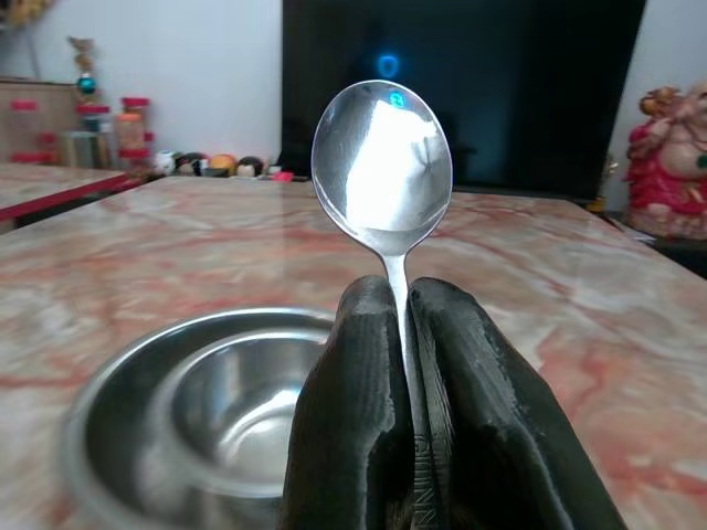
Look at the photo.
farther from camera (point (633, 438) vs the spoon at pixel (383, 167)) = point (633, 438)
lens-to-point (349, 225) distance (centimeters) = 12.1
point (523, 211) distance from lens (centimeters) = 81.5
point (453, 322) camera distance (centimeters) = 7.4
more remote of point (343, 199) and point (211, 434) = point (211, 434)
point (378, 114) depth value (centimeters) = 12.6
